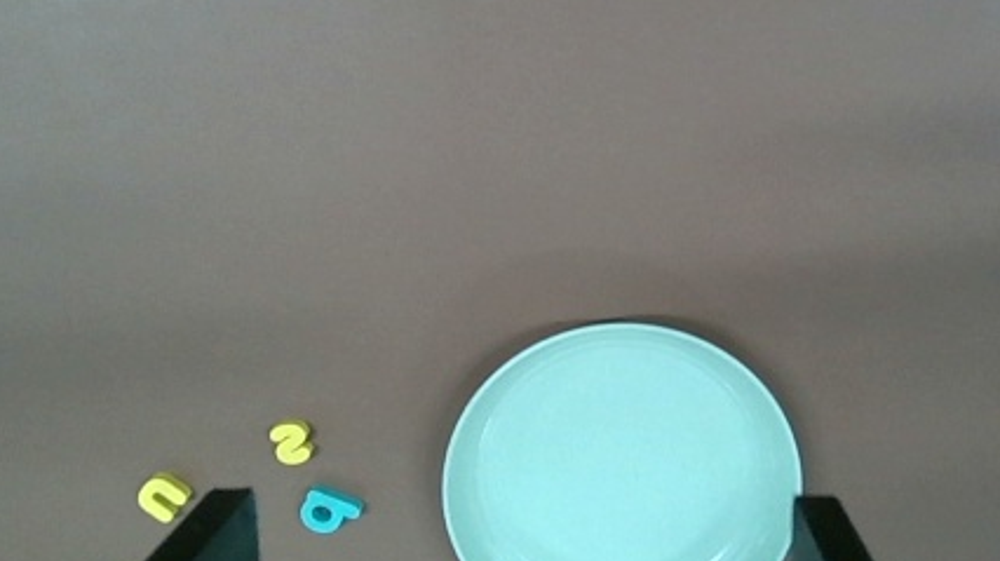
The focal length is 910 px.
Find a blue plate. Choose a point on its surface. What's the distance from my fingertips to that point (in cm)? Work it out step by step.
Where the fingertips would meet: at (532, 515), depth ~ 16.4 cm
Blue plate: at (620, 480), depth ~ 51.9 cm
Ahead = object depth - fingertip depth = 51.9 - 16.4 = 35.5 cm
Right of the fingertips ~ 2.7 cm
Down from the fingertips ~ 10.9 cm
Distance = sqrt(ahead**2 + right**2 + down**2) = sqrt(35.5**2 + 2.7**2 + 10.9**2) = 37.2 cm
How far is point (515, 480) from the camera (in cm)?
51.7
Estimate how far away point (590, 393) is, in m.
0.508
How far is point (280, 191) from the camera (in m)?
0.492
